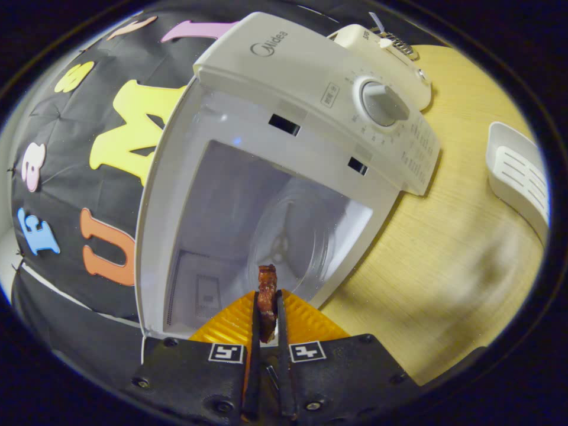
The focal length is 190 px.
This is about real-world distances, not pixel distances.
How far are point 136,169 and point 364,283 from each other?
632mm

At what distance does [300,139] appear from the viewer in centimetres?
11.5

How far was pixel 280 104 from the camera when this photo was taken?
0.300ft

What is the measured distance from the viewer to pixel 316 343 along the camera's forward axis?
6.2 cm

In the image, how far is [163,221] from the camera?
0.101m

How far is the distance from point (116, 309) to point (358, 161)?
3.334 feet

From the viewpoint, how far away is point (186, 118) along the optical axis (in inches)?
3.24

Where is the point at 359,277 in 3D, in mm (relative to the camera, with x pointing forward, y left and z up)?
(221, -101, -94)

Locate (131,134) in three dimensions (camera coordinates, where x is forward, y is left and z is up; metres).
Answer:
(0.380, 0.444, 0.279)

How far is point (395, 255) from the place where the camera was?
0.189 metres

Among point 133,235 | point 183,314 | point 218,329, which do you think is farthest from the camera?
point 133,235

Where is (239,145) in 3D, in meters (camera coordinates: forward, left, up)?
(0.103, 0.025, 0.046)

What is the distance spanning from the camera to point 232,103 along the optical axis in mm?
89

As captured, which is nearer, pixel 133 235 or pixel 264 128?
pixel 264 128

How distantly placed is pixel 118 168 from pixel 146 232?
53.7 centimetres

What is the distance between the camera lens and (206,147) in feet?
0.313

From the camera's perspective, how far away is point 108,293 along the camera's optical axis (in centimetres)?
45.8

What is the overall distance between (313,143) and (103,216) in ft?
2.212

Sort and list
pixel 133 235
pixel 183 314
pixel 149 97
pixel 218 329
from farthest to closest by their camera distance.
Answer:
pixel 133 235 > pixel 149 97 > pixel 183 314 > pixel 218 329

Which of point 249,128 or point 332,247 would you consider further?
point 332,247

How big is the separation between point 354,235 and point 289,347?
0.510ft

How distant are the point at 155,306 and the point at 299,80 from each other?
228 mm
